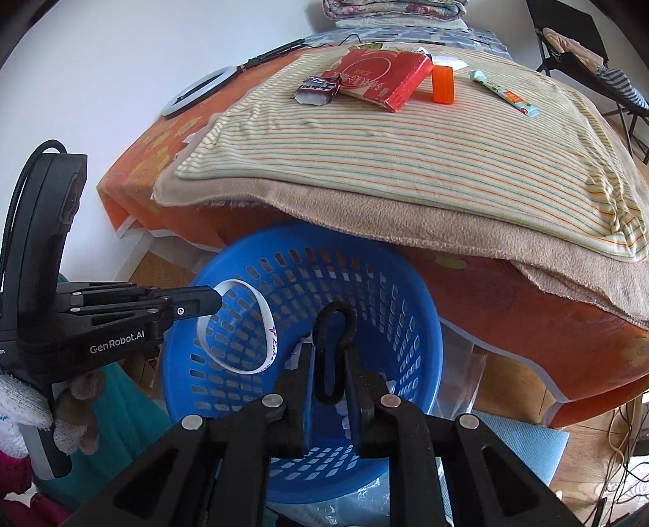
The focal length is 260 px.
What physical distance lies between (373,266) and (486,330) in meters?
0.145

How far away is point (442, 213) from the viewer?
0.153 m

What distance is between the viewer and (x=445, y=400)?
0.330 m

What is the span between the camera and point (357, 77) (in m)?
0.235

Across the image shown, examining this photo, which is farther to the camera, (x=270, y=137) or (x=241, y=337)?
(x=241, y=337)

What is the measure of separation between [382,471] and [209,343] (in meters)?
0.220

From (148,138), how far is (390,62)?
2.022 ft

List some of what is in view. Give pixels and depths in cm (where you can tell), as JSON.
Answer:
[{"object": "striped blanket", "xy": [406, 158], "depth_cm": 18.2}, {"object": "candy wrapper", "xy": [317, 88], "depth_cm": 25.9}, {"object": "tube", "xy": [503, 92], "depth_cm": 21.0}, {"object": "red box", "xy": [385, 77], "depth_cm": 20.9}, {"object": "basket", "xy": [427, 310], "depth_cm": 17.4}, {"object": "ring light", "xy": [199, 90]}]

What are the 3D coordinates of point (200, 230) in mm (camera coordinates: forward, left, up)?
(371, 192, 53)

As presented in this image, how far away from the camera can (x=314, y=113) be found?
0.813 ft

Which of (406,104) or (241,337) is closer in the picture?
(406,104)

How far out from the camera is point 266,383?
35.8 centimetres

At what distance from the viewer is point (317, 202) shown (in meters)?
0.181

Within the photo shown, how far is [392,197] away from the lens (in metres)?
0.165

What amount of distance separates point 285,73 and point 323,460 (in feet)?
1.947

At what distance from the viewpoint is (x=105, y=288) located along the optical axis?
15.0cm

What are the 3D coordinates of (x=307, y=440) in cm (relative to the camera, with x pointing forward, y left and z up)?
(6.2, 0.5, -5.0)

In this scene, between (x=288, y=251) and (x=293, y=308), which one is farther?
(x=293, y=308)
